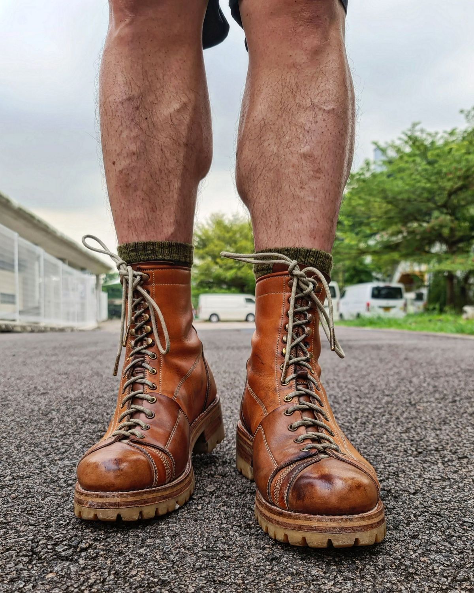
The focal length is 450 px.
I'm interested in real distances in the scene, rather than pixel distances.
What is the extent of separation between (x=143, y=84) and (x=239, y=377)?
1.33 metres

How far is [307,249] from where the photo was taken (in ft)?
2.40

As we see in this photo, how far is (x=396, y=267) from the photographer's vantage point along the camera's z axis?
70.3ft

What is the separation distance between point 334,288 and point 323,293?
62.7 feet

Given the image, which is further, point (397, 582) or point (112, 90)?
point (112, 90)

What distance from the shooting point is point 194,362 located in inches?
33.4

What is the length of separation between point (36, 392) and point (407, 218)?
12.9 m

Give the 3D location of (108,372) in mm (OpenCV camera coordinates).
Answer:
(-574, 339, 2016)

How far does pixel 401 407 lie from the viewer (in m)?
1.31

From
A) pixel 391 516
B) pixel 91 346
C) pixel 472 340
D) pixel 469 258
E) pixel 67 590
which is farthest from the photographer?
pixel 469 258

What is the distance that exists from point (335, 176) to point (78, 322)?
37.9 ft

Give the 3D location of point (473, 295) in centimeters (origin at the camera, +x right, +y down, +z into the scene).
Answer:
(713, -4, 1357)

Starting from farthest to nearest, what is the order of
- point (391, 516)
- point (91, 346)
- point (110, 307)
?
1. point (110, 307)
2. point (91, 346)
3. point (391, 516)

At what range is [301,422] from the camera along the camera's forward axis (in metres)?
0.64

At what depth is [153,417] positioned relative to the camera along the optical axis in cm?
70

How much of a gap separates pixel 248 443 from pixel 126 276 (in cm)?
35

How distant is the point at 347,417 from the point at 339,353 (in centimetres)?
50

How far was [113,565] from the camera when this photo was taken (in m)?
0.48

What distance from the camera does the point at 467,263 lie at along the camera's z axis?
1088 cm

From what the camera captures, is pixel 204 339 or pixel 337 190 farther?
pixel 204 339

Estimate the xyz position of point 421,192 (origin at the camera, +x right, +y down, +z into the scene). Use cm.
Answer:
(478, -270, 1166)

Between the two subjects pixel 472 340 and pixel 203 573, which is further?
pixel 472 340

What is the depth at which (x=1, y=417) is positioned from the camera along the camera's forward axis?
3.65 ft
